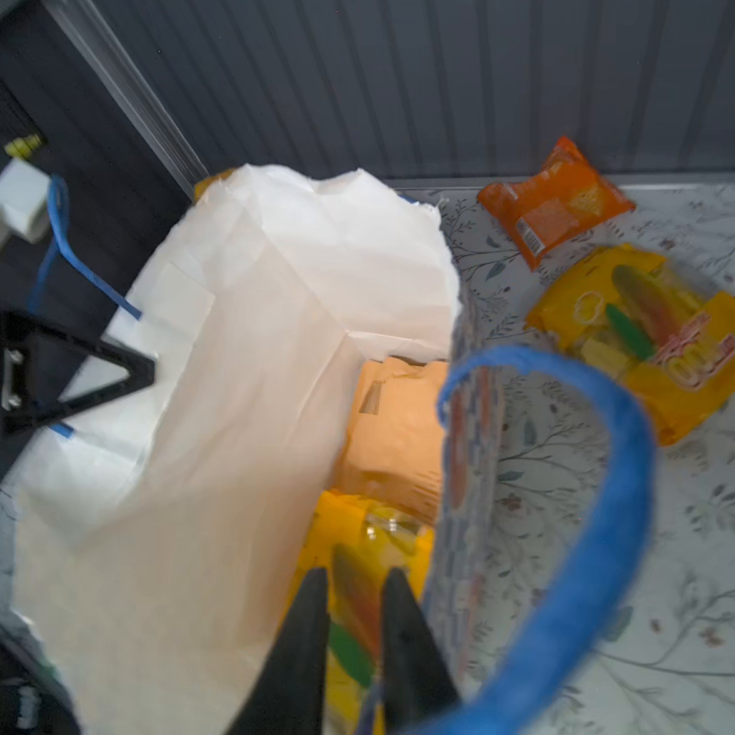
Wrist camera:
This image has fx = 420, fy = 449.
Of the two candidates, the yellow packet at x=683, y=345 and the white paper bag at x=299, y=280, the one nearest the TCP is the white paper bag.
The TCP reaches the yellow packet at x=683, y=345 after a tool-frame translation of 0.280 m to the right, 0.068 m down and 0.253 m forward.
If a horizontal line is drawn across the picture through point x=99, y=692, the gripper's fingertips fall above it.
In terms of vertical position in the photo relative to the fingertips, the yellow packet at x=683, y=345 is further up.
